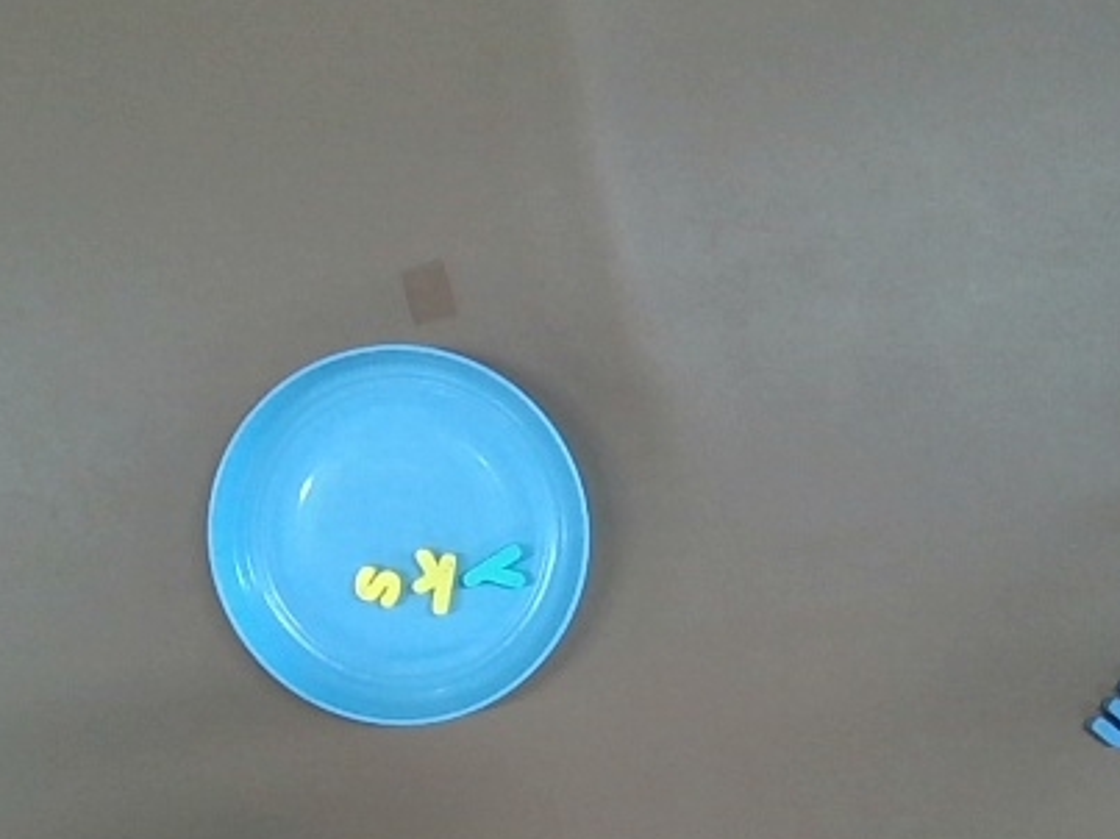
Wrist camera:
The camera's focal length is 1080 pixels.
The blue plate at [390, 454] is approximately 19.7 centimeters in width.
